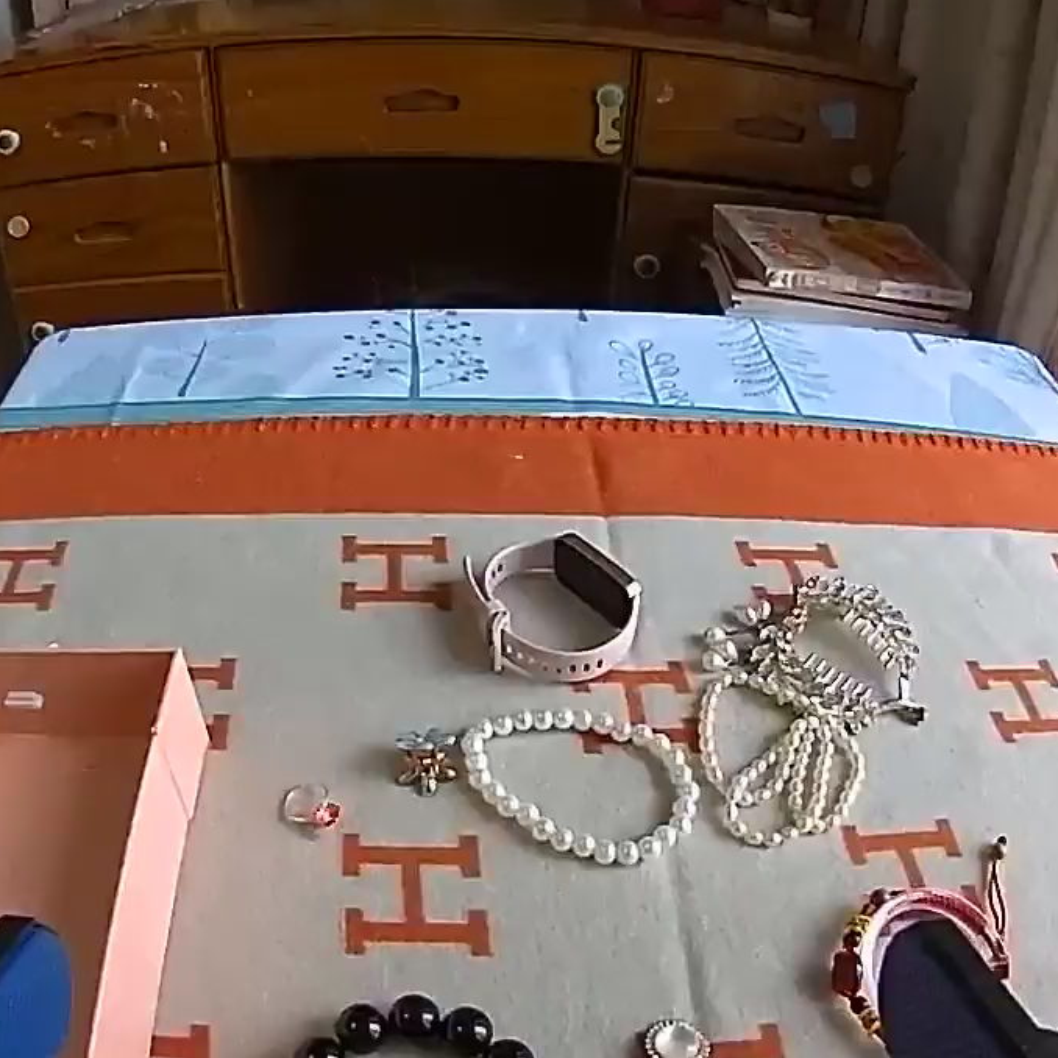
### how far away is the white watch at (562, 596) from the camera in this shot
390 mm

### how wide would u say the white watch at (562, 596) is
65 mm

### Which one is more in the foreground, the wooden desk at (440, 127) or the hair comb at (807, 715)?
the hair comb

